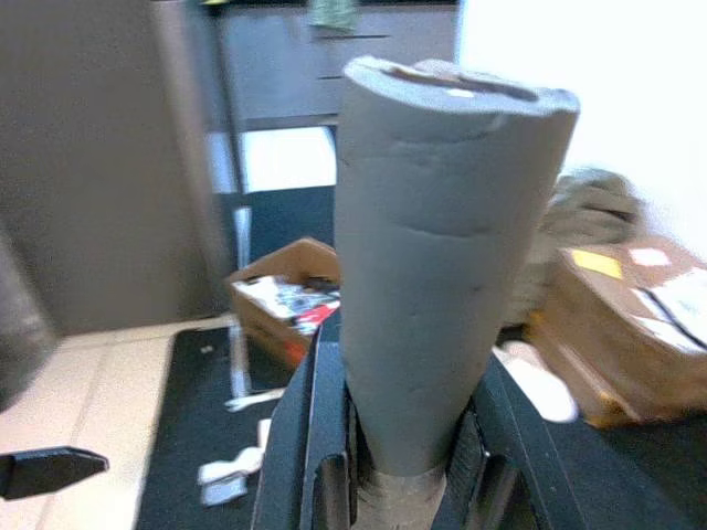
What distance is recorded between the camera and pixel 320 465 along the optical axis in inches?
2.47

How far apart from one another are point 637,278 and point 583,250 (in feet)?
0.426

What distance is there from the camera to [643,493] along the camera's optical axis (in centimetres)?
90.6

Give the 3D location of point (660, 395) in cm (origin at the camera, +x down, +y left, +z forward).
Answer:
(26.6, -61.3, 89.2)

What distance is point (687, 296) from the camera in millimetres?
996

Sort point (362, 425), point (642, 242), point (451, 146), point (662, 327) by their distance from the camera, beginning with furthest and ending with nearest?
point (642, 242)
point (662, 327)
point (362, 425)
point (451, 146)

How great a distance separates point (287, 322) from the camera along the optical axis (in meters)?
1.097

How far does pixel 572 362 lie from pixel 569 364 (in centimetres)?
1.5

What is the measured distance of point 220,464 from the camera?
97.0 centimetres

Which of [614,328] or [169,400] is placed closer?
[614,328]

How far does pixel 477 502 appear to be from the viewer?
0.234 feet

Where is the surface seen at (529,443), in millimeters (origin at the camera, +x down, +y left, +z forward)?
(28, -27, 68)

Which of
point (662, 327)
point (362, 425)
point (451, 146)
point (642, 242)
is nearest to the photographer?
point (451, 146)

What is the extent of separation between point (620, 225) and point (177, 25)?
117.5cm

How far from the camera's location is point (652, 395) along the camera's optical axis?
35.35 inches

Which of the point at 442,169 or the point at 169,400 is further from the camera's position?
the point at 169,400

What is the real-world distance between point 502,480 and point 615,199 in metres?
1.263

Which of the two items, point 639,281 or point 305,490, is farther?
point 639,281

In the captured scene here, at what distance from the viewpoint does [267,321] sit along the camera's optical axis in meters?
1.164

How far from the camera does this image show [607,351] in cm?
98.2

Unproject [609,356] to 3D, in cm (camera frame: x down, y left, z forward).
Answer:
(20.5, -56.1, 97.7)

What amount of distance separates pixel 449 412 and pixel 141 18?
1.156 m
